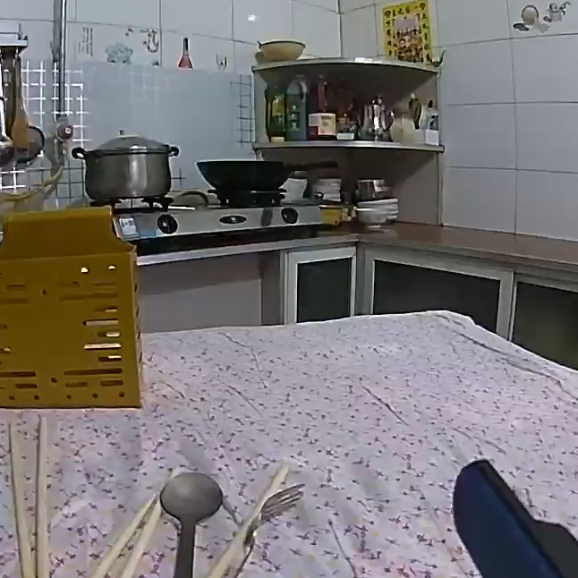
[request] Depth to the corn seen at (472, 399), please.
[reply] This photo doesn't show any corn.
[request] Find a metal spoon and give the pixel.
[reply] (188, 536)
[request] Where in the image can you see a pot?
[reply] (128, 169)
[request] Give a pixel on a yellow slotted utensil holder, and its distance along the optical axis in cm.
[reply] (52, 326), 43.3 centimetres
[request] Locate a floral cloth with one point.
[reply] (446, 433)
